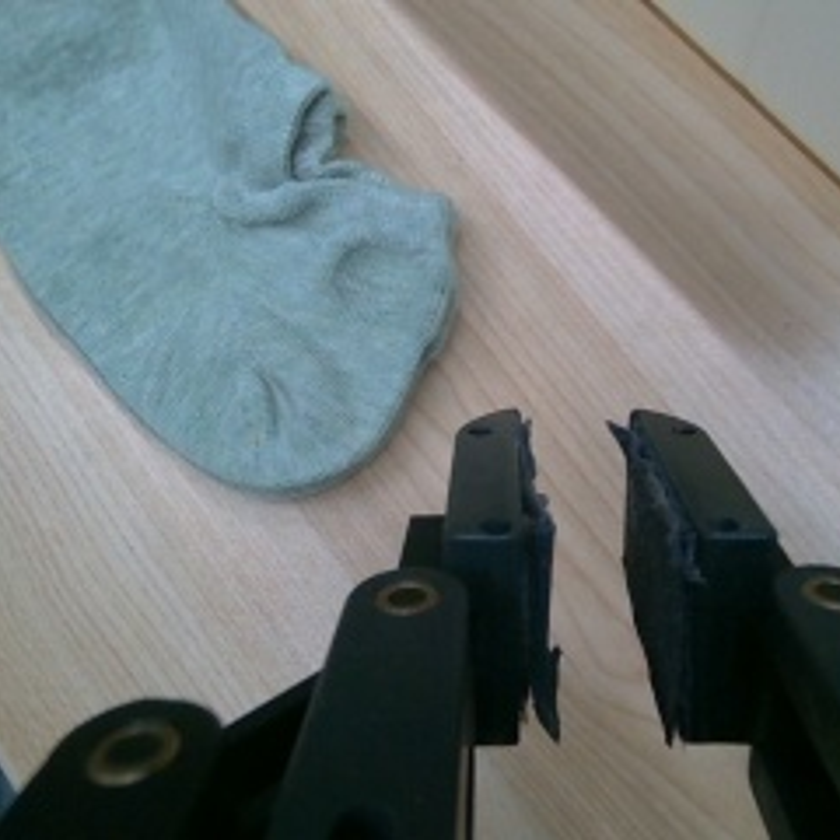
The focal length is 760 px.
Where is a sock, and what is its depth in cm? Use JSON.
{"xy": [229, 257], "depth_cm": 17.6}
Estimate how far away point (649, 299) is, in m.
0.169
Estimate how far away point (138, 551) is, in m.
0.166
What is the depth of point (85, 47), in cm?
19.1
